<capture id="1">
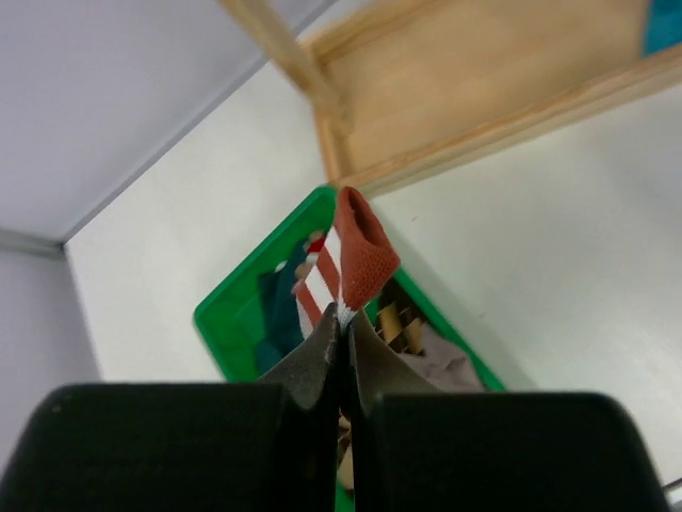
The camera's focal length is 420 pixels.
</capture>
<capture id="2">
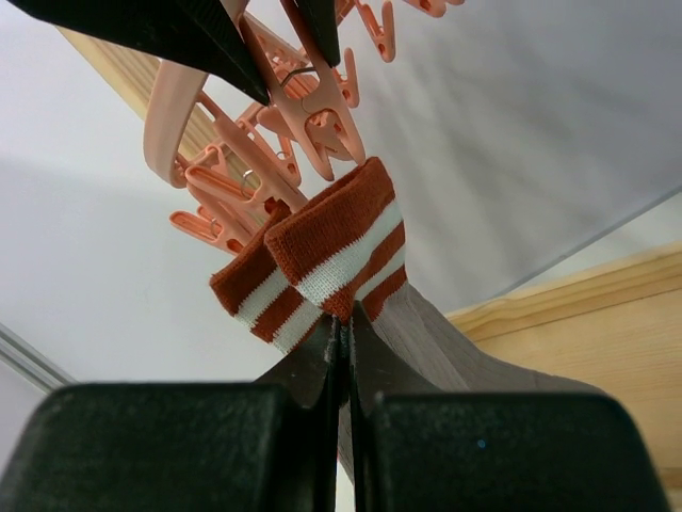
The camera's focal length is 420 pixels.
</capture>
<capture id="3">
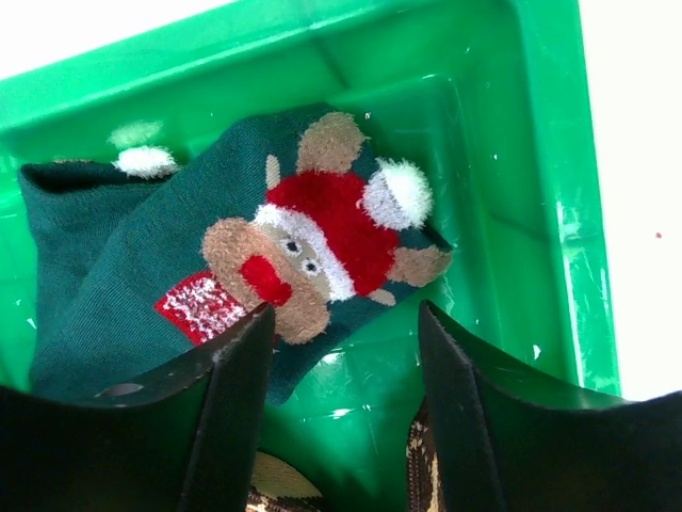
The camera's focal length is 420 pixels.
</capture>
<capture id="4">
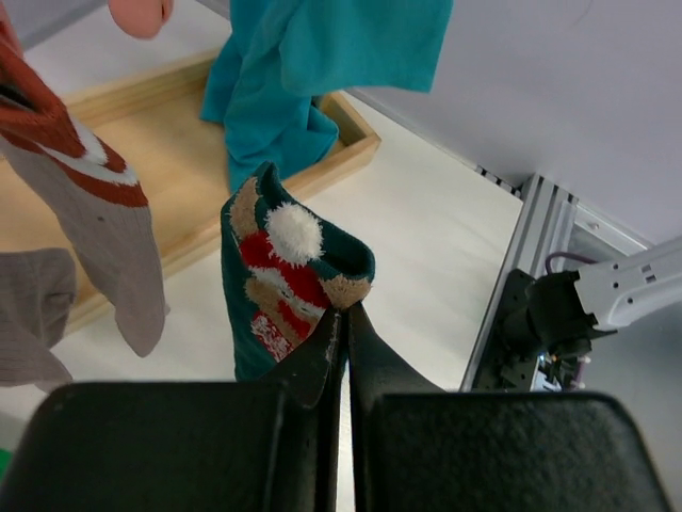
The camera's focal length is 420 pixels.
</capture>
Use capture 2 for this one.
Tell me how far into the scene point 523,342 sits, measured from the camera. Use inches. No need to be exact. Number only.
19

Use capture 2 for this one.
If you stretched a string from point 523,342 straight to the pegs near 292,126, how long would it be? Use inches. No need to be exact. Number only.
17

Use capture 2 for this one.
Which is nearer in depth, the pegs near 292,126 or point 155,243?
pegs near 292,126

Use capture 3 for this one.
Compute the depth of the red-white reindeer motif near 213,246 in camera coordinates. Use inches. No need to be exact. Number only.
5

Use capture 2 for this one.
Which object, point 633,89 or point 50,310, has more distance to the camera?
point 50,310

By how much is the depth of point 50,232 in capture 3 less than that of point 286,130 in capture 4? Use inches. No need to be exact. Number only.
16

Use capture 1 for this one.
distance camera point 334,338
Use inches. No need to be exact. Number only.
4

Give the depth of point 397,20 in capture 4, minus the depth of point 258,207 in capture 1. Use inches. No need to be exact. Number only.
-11

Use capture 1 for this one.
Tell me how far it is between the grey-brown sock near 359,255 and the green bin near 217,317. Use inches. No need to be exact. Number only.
18

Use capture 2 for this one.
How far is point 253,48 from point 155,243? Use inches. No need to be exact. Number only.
22

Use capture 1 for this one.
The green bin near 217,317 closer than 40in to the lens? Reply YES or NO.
YES

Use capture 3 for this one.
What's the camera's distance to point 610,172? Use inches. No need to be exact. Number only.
6

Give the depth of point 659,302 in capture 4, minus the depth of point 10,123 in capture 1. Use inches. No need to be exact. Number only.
-8

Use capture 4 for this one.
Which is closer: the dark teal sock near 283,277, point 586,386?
dark teal sock near 283,277

